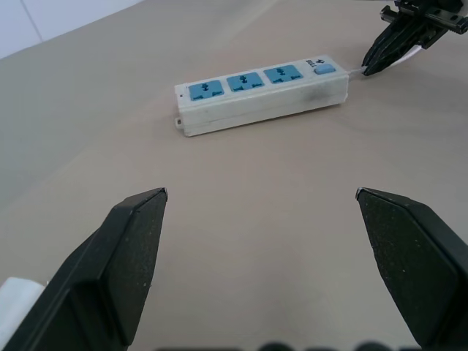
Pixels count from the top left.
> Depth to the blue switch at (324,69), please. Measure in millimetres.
around 303mm
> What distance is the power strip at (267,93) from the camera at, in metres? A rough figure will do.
around 0.29m
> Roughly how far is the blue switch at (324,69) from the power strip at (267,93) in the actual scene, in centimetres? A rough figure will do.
around 7cm
